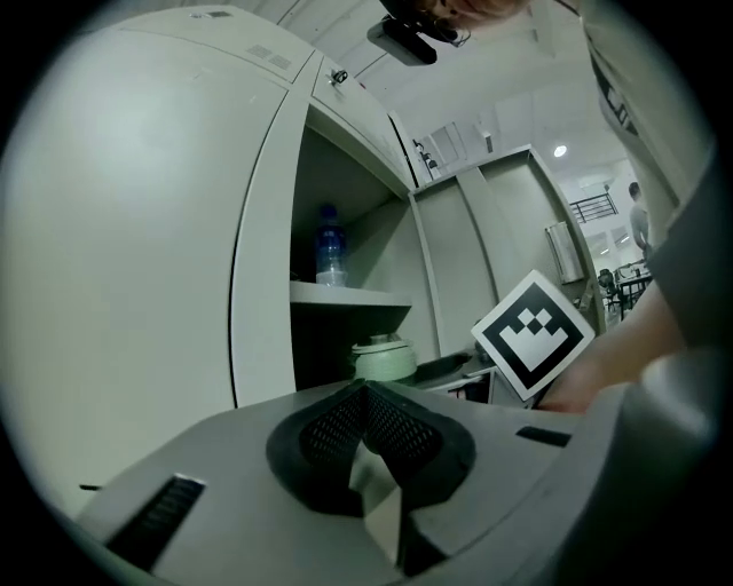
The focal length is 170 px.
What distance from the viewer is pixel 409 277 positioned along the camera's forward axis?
327 mm

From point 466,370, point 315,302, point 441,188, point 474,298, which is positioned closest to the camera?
point 466,370

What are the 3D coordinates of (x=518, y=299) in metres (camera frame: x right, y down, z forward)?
(0.104, 0.003, 0.097)

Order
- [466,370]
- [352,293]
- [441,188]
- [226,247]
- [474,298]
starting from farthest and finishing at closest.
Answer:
[441,188] → [474,298] → [352,293] → [466,370] → [226,247]

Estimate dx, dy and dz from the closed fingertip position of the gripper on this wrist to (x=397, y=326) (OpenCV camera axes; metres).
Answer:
(0.053, 0.010, 0.225)

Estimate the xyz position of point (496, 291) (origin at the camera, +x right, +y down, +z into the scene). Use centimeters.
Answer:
(19.2, -0.5, 22.3)

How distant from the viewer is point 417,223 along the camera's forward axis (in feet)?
0.997

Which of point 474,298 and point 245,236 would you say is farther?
point 474,298

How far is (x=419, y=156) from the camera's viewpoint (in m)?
0.392

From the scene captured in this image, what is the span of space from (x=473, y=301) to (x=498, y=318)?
0.160 m

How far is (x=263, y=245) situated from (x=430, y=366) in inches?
8.92

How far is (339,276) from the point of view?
33.3 centimetres

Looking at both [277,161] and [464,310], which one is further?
[464,310]

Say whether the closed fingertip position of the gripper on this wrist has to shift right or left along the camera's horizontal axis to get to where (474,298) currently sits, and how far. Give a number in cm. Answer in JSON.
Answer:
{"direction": "right", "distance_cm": 15.9}

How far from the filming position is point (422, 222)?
0.308 meters

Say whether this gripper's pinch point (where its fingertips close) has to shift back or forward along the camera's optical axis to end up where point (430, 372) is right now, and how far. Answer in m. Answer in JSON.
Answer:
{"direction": "forward", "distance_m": 0.093}

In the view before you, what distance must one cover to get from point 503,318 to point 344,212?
0.396 m

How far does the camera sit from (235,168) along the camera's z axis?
72mm

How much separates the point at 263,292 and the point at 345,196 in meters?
0.341

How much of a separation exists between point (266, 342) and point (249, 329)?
10 mm

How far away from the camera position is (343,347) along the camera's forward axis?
427 millimetres

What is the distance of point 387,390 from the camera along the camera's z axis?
0.294ft

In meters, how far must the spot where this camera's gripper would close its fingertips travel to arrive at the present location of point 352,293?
0.115

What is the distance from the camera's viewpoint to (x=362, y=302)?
0.218 m

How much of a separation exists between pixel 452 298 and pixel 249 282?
0.905ft

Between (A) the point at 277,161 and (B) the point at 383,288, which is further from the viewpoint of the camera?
(B) the point at 383,288

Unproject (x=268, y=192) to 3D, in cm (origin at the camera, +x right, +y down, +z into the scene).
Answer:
(-6.0, -6.2, 8.8)
